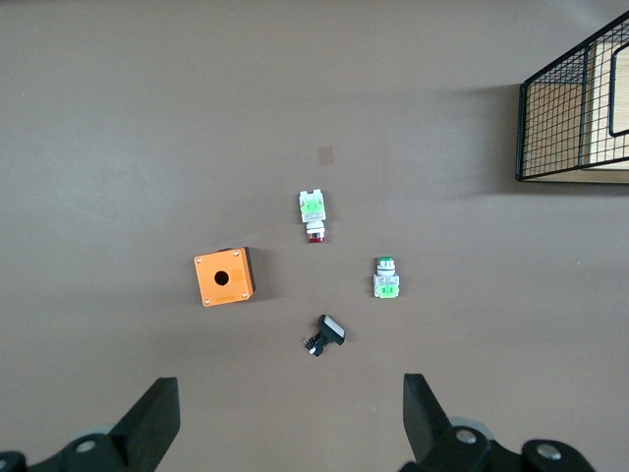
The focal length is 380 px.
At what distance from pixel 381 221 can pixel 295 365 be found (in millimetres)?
280

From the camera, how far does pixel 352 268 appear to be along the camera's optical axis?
62.8 cm

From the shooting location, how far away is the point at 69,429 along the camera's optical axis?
64.9 centimetres

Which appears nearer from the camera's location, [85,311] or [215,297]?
[215,297]

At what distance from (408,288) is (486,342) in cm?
16.3

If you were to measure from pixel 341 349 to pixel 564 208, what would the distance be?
435 millimetres

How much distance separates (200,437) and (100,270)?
1.078 feet

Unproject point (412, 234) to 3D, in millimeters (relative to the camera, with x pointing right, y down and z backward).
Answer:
(155, -9, -624)

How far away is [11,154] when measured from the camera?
0.616m

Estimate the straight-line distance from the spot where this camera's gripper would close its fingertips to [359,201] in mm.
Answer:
480

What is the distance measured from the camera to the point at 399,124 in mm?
612

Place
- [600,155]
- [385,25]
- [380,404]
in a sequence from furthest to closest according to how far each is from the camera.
1. [380,404]
2. [385,25]
3. [600,155]

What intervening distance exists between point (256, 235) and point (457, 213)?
1.087ft

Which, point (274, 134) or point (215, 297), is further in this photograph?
point (274, 134)

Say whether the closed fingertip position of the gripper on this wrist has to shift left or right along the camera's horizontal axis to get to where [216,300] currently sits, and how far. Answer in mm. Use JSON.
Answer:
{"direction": "left", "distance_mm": 140}

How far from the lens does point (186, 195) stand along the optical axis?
620 mm

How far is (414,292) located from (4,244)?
68.4 cm

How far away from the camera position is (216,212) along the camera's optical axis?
2.041ft

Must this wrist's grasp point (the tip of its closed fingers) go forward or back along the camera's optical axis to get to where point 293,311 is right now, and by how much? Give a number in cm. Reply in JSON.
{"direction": "forward", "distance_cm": 46.9}

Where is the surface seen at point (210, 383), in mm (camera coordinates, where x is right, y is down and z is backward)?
(-181, 243, -642)

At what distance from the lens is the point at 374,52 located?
0.604 m

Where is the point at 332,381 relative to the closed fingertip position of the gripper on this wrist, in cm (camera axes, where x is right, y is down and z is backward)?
(3.6, 17.5, -47.7)

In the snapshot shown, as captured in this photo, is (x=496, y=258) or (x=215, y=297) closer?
(x=215, y=297)

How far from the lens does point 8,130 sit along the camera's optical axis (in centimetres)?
61.4

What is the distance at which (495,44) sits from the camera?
1.976 feet

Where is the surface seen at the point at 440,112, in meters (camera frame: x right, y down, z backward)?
(0.198, -0.205, -0.610)

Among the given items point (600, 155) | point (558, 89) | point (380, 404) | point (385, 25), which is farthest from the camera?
point (380, 404)
